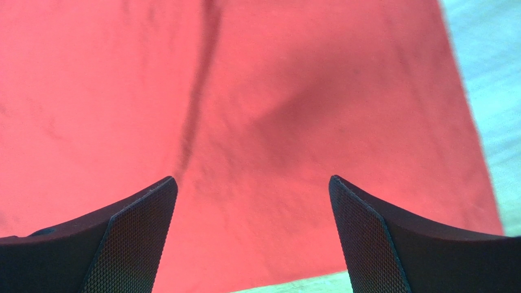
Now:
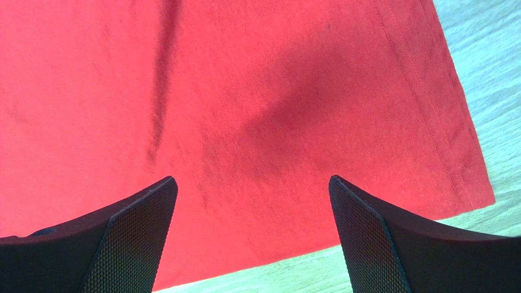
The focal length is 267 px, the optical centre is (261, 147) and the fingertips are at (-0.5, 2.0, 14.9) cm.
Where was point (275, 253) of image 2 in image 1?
[289, 272]
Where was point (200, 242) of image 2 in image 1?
[218, 258]
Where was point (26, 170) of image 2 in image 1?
[55, 182]
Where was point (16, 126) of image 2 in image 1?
[51, 142]
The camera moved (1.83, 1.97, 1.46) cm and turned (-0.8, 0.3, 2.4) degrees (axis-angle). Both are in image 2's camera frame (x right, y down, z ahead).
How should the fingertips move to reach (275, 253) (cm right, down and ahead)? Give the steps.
In image 1: (289, 272)
Lens distortion: small
Without the rotation = (289, 272) rotated by (0.8, -0.3, -2.4) degrees = (293, 266)
Disparity in x = 293 − 275 = 18 px
Pixels from centre = 293 − 261 = 32 px
Depth = (focal length × move right − pixels from centre × move ahead) / disparity = (267 × 1.83 − 32 × 1.46) / 18 = (488.61 − 46.72) / 18 = 441.89 / 18 = 24.5 cm
Right of the camera = (x − centre x) × depth / focal length = (275 − 261) × 24.5 / 267 = 1.3 cm
Down from the camera = (y − centre y) × depth / focal length = (253 − 147) × 24.5 / 267 = 9.7 cm
From the fingertips = (right, down, depth) − fingertips = (1.3, 9.7, 24.5) − (-0.5, 2.0, 14.9) = (1.8, 7.7, 9.6) cm
Between the fingers? no
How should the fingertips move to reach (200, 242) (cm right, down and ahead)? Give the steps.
In image 1: (218, 258)
Lens distortion: small
Without the rotation = (218, 258) rotated by (0.8, -0.3, -2.4) degrees = (221, 255)
Disparity in x = 221 − 200 = 21 px
Pixels from centre = 221 − 261 = -40 px
Depth = (focal length × move right − pixels from centre × move ahead) / disparity = (267 × 1.83 − (-40) × 1.46) / 21 = (488.61 − (-58.4)) / 21 = 547.01 / 21 = 26.0 cm
Right of the camera = (x − centre x) × depth / focal length = (200 − 261) × 26.0 / 267 = -5.9 cm
Down from the camera = (y − centre y) × depth / focal length = (242 − 147) × 26.0 / 267 = 9.3 cm
From the fingertips = (right, down, depth) − fingertips = (-5.9, 9.3, 26.0) − (-0.5, 2.0, 14.9) = (-5.4, 7.3, 11.1) cm
Between the fingers? no
